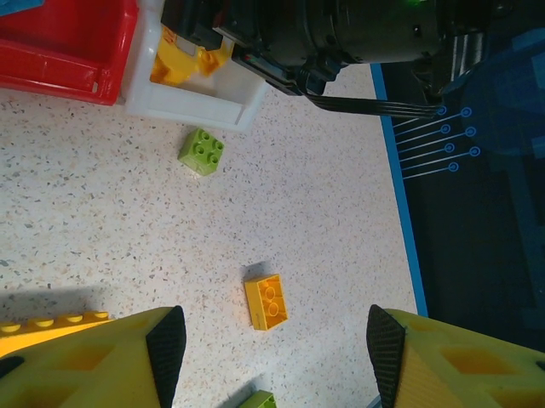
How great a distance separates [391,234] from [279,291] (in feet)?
1.043

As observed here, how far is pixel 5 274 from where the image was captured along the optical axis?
205 mm

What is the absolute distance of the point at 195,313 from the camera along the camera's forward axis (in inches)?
11.46

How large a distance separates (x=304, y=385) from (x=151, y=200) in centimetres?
26.3

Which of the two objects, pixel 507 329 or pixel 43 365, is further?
pixel 507 329

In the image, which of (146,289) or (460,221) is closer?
(146,289)

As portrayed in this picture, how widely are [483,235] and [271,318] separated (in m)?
0.453

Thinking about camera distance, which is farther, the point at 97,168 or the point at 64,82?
the point at 97,168

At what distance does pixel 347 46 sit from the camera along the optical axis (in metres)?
0.165

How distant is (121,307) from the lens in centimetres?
24.9

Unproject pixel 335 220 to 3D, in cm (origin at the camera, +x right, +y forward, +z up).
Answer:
(8.8, 46.6, -2.4)

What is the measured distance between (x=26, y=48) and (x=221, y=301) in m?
0.240

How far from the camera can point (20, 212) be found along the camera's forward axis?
0.216 metres

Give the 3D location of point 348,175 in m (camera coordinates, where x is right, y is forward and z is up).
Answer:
(0.118, 0.514, 0.043)

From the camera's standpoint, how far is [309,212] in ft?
1.408

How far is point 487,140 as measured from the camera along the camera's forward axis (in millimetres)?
570

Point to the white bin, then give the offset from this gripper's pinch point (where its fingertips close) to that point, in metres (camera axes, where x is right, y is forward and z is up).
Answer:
(192,97), offset (-0.069, 0.185, 0.124)

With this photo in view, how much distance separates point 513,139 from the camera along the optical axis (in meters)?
0.544
